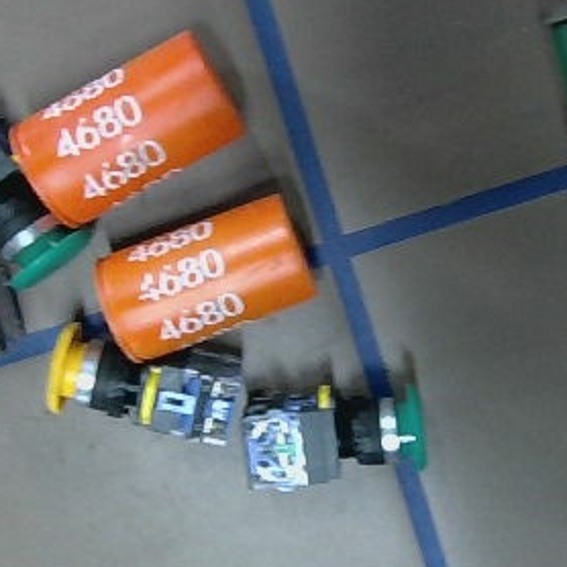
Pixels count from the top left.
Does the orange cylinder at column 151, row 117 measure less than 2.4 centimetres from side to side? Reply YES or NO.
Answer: NO.
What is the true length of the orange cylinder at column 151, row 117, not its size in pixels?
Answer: 8.1 centimetres.
